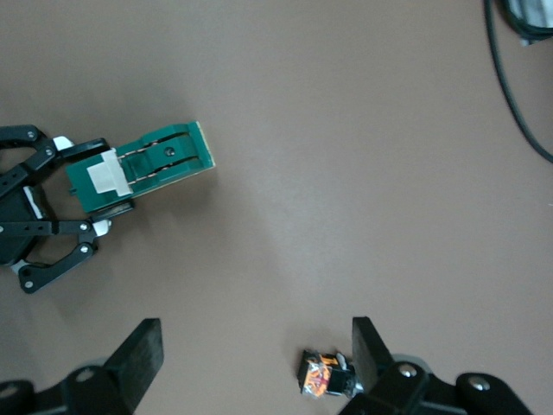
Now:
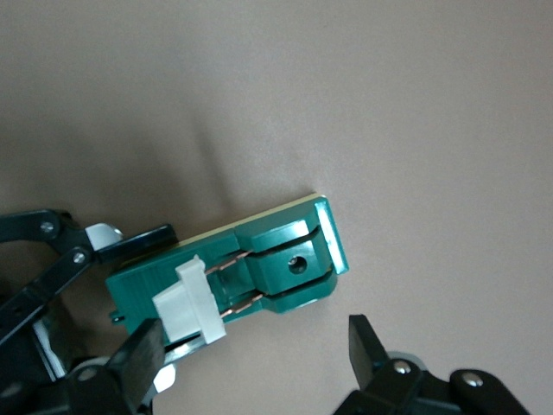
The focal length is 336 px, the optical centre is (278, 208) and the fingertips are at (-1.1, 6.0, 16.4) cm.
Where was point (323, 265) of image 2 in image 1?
[187, 153]
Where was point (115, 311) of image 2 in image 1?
[71, 186]
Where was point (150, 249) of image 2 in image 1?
[93, 151]
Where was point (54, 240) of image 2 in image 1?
[34, 143]
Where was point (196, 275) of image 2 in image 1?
[111, 156]
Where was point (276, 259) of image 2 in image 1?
[156, 148]
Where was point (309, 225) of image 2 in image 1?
[177, 128]
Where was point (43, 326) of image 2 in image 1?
[29, 190]
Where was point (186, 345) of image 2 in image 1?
[118, 207]
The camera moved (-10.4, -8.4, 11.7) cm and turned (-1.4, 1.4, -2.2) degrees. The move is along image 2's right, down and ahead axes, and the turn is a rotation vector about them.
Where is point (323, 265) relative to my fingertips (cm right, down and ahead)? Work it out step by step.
In image 1: (187, 153)
Lens distortion: small
Without the rotation = (187, 153) rotated by (1.4, -1.4, 2.2) degrees = (180, 140)
Shift in x = 180 − 323 = -143 px
Pixels from centre = 180 − 278 = -98 px
Depth = (focal length × move right − pixels from centre × move ahead) ÷ shift = (336 × (-10.4) − (-98) × 11.7) ÷ (-143) = (-3494.4 − (-1146.6)) ÷ (-143) = -2347.8 ÷ (-143) = 16.4 cm
Right of the camera = (x − centre x) × depth ÷ focal length = (323 − 278) × 16.4 ÷ 336 = 2.2 cm
Down from the camera = (y − centre y) × depth ÷ focal length = (265 − 208) × 16.4 ÷ 336 = 2.8 cm
Offset = (right, down, depth) − fingertips = (2.2, 2.8, 16.4) − (-1.1, 6.0, 16.4) = (3.3, -3.2, 0.0) cm
Is that point where the fingertips would close? no
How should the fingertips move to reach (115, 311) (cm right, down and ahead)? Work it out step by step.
In image 1: (71, 186)
Lens distortion: small
Without the rotation = (71, 186) rotated by (1.4, -1.4, 2.2) degrees = (60, 169)
Shift in y = 169 − 311 = -142 px
Pixels from centre = 169 − 208 = -39 px
Depth = (focal length × move down − pixels from centre × move ahead) ÷ shift = (336 × (-8.4) − (-39) × 11.7) ÷ (-142) = (-2822.4 − (-456.3)) ÷ (-142) = -2366.1 ÷ (-142) = 16.7 cm
Right of the camera = (x − centre x) × depth ÷ focal length = (115 − 278) × 16.7 ÷ 336 = -8.1 cm
Down from the camera = (y − centre y) × depth ÷ focal length = (311 − 208) × 16.7 ÷ 336 = 5.1 cm
Offset = (right, down, depth) − fingertips = (-8.1, 5.1, 16.7) − (-1.1, 6.0, 16.4) = (-7.0, -0.9, 0.3) cm
Is that point where the fingertips would close? no
